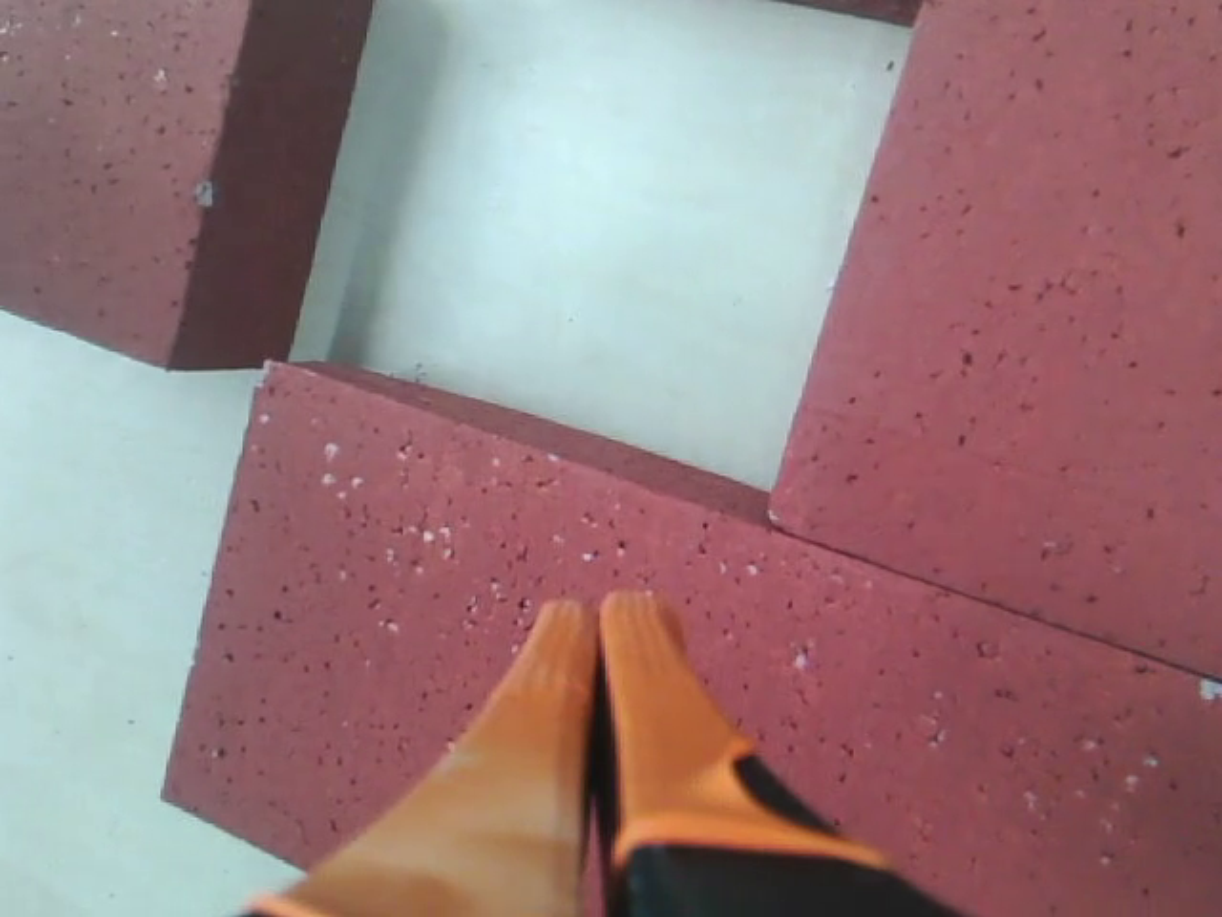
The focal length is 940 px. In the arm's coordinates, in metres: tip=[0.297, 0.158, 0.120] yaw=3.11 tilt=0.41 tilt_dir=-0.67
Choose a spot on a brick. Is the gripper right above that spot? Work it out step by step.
Brick: at (1033, 765)
Spot straight below the gripper: (730, 530)
Gap right in the image: about 0.061 m
Gap up in the image: about -0.040 m
Image right, in the arm's axes = (cos(yaw), sin(yaw)) = (cos(3.11), sin(3.11)) = (-1.000, 0.032)
Image up, in the arm's axes = (-sin(yaw), cos(yaw)) = (-0.032, -1.000)
Move = gap right * image right + gap up * image up = 0.061 * (-1.000, 0.032) + (-0.040) * (-0.032, -1.000) = (-0.060, 0.042) m
New position = tip + move = (0.297, 0.158) + (-0.060, 0.042) = (0.237, 0.200) m
Length of the move = sqrt((-0.060)^2 + 0.042^2) = 0.073 m
Lined up (within 0.02 m)? 0.073 >= 0.02, so no
